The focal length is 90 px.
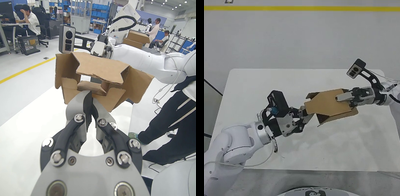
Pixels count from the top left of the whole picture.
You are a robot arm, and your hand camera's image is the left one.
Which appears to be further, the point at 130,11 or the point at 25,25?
the point at 25,25

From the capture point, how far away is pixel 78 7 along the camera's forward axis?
4826mm

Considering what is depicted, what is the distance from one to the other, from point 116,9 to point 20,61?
7351 mm

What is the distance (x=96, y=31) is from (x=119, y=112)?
7.32 meters

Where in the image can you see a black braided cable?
(124, 17)

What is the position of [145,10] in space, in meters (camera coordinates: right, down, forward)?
(3.054, -5.596, 5.424)

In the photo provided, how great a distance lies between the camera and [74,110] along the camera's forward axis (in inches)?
3.77

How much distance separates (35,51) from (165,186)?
3.46 meters

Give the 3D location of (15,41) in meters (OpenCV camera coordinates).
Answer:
(-2.222, -1.526, 2.089)

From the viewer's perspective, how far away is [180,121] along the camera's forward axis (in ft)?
2.01

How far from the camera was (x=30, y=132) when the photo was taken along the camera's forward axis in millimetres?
396

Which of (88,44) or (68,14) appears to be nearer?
(88,44)

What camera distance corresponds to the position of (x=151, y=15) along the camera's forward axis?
5.29m

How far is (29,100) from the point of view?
4.224ft

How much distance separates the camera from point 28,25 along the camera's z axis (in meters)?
2.21

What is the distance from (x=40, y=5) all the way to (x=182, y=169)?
479.5cm

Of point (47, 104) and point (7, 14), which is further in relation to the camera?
point (7, 14)

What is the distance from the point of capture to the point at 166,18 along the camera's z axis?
5.30 metres
